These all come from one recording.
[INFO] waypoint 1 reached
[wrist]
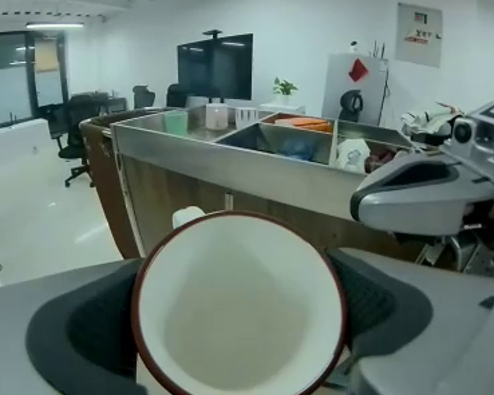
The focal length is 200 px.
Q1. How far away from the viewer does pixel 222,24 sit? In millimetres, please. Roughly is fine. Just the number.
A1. 2064

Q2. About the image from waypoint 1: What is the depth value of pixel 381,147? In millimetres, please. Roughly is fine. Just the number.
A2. 434

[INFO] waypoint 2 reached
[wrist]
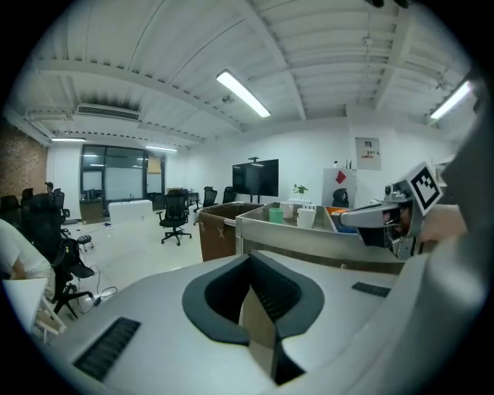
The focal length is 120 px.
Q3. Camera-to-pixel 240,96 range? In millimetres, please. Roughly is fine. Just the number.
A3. 1353

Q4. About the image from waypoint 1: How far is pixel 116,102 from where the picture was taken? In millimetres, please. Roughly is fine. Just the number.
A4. 3457

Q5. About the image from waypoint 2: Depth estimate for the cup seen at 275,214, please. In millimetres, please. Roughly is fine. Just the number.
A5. 471

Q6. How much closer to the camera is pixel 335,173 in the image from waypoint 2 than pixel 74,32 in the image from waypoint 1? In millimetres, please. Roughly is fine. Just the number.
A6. 1083

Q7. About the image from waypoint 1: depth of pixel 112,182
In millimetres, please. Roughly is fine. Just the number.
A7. 599

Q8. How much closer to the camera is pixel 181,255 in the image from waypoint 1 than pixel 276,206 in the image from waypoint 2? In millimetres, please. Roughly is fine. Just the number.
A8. 670

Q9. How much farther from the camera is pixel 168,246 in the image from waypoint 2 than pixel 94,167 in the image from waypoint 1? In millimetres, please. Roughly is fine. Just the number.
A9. 1184

